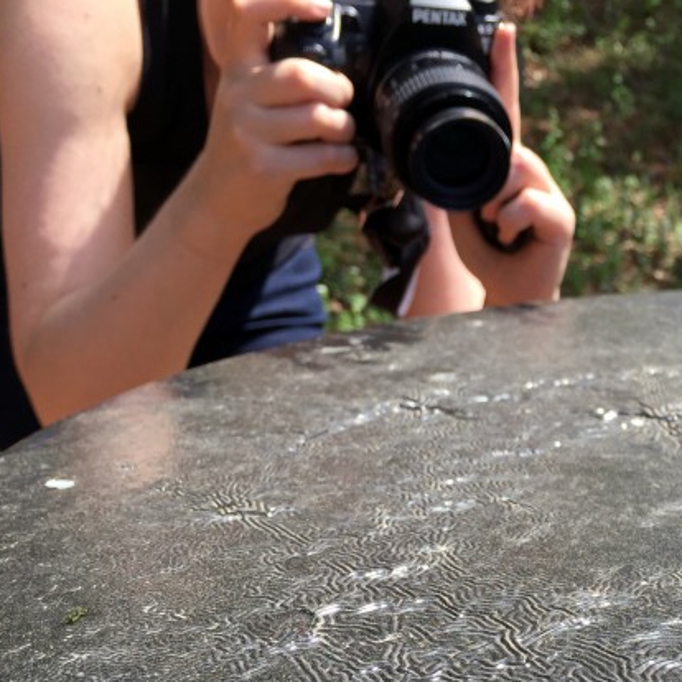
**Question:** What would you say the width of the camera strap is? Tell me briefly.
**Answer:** My estimate is 3.4cm.

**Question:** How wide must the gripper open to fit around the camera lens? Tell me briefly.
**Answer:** 6.1cm, roughly.

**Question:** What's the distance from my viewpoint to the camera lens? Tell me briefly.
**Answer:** The depth is 100.1cm.

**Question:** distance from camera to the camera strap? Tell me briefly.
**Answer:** It's about 118.5cm away.

